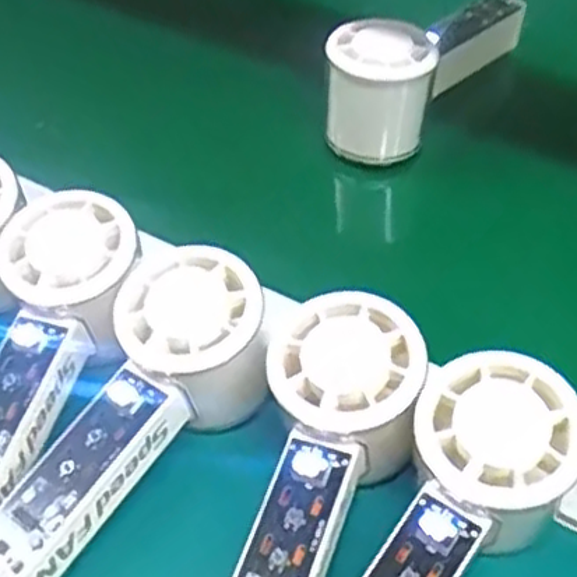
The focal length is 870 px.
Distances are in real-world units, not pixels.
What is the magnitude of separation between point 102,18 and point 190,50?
162 millimetres

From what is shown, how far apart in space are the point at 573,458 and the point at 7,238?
23.5 centimetres

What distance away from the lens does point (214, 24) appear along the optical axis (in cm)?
113.0

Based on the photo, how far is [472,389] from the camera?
30.4 cm

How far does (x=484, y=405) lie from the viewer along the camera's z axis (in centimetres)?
30.1

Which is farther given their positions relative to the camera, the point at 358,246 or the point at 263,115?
the point at 263,115

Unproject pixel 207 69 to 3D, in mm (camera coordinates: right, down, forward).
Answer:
(-107, -290, 1150)

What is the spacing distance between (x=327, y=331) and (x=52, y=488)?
0.115 metres

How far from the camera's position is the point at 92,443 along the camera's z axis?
318 millimetres

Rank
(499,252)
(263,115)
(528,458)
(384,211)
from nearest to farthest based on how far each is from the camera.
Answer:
(528,458), (384,211), (499,252), (263,115)

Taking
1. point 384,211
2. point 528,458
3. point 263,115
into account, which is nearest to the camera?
point 528,458

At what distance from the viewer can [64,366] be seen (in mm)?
349

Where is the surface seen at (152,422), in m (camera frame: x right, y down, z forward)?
(-0.051, 0.051, 0.325)

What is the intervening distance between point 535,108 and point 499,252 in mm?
98

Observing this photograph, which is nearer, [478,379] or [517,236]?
[478,379]

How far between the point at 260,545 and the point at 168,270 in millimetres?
112

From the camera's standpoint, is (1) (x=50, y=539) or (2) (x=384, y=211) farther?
(2) (x=384, y=211)

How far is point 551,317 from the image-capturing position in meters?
0.615

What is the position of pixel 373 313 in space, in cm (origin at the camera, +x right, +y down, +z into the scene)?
(3.2, 1.0, 32.9)

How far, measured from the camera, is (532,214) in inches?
23.33

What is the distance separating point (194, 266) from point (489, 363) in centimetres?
12.1

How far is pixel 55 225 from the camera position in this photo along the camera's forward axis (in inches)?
14.14

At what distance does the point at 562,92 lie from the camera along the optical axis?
589mm
